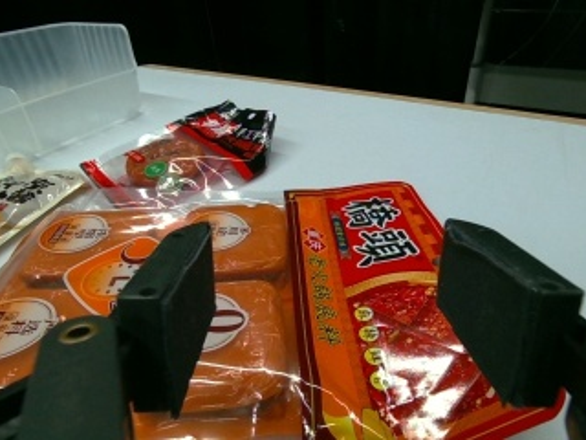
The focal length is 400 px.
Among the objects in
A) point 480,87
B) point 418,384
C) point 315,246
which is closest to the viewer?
point 418,384

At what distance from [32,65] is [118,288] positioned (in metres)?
0.415

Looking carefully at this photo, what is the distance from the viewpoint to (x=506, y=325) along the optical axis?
7.3 cm

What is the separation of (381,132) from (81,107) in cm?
29.8

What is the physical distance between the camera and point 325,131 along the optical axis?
387mm

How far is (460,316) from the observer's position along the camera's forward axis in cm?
8.9

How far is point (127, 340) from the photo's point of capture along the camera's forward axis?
66 mm

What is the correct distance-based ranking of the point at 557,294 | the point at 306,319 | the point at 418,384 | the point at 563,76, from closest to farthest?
the point at 557,294 → the point at 418,384 → the point at 306,319 → the point at 563,76

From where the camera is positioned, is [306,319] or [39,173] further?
[39,173]

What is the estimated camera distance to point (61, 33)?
476 millimetres

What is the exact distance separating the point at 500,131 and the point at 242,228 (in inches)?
10.75

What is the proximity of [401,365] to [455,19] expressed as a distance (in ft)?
6.836

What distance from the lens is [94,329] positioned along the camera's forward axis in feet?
0.209

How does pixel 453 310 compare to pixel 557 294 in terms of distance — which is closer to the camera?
pixel 557 294

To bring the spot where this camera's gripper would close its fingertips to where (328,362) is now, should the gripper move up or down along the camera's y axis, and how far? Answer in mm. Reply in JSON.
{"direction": "down", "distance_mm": 50}

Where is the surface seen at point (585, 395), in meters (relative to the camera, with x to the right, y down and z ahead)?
(0.046, 0.027, 0.062)

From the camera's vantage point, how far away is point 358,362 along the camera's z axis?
16.0 cm

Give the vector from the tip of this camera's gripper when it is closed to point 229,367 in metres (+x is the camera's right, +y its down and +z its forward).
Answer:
(-0.033, 0.050, 0.040)

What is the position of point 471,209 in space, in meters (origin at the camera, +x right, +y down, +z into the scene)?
(0.118, -0.007, 0.262)

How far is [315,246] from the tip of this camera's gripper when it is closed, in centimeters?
10.8

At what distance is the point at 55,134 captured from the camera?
0.386m

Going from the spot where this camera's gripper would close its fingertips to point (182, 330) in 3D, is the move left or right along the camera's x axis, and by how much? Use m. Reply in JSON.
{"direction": "left", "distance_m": 0.029}

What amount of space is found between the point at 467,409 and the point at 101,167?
0.997 ft

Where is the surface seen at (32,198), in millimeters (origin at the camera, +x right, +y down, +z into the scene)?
(-190, -15, 287)

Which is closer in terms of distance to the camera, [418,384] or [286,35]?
[418,384]

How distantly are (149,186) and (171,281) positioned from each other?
23.8 centimetres

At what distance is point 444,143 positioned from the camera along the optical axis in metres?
0.347
